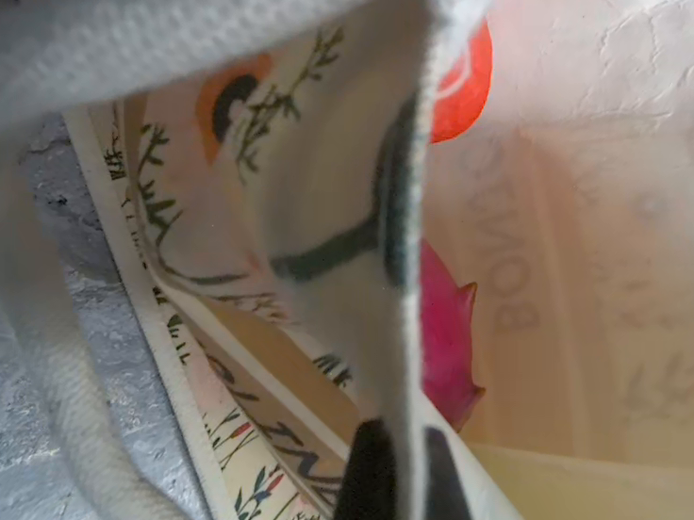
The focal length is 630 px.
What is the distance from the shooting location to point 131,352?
315 mm

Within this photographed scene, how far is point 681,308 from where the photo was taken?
282 mm

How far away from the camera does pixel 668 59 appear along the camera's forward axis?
0.273m

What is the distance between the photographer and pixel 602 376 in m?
0.298

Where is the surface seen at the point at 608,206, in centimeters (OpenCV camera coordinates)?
(13.3, -2.6, 30.6)

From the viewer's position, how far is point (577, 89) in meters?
0.303

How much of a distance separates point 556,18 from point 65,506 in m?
0.298

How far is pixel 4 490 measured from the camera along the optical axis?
288 millimetres

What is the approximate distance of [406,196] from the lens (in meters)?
0.067

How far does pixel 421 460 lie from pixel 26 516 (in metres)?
0.262

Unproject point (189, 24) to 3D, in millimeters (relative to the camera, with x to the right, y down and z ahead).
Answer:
(-16, -22, 63)

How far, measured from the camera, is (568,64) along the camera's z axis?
299 millimetres

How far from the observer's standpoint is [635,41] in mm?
276

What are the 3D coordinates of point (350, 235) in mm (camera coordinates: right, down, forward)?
(1, -3, 78)
